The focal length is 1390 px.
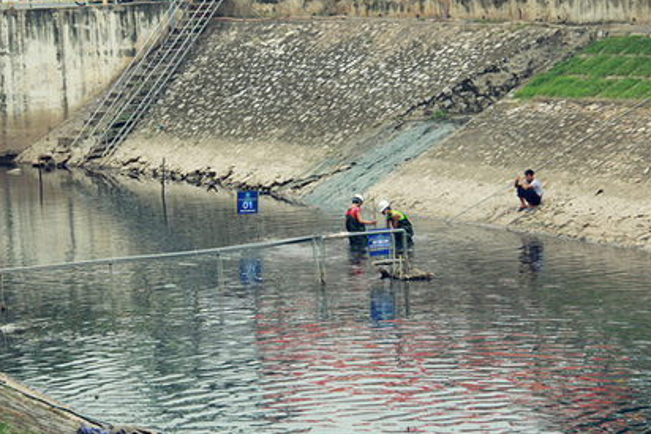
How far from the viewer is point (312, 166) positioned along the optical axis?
48.9 metres

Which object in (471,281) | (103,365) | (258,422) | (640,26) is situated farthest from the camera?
(640,26)

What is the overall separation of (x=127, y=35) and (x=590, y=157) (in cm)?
2873

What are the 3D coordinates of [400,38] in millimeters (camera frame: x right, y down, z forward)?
(2941, -6997, 54252)

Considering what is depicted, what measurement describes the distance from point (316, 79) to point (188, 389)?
33.5 meters

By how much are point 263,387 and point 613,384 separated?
18.5 feet

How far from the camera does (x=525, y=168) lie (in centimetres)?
4115

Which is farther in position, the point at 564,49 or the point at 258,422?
the point at 564,49

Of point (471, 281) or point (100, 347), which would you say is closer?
point (100, 347)

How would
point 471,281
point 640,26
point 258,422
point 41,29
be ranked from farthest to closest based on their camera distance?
point 41,29
point 640,26
point 471,281
point 258,422

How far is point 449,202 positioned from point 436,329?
15473mm

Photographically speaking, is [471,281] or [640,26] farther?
[640,26]

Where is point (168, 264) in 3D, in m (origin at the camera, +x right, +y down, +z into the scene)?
(-4.01, 1.21, 35.31)

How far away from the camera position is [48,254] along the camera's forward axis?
3718 cm

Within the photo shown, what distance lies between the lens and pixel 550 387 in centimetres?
2218

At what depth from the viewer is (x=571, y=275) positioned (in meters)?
31.5

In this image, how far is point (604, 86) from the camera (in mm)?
43807

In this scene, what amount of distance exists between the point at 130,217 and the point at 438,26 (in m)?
16.0

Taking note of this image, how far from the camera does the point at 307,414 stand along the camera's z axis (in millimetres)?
21088

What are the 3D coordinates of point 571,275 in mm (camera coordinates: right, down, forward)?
(5555, 1321, 31473)

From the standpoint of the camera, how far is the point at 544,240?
120 ft

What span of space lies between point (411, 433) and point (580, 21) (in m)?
31.8

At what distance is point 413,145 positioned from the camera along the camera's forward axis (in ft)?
154
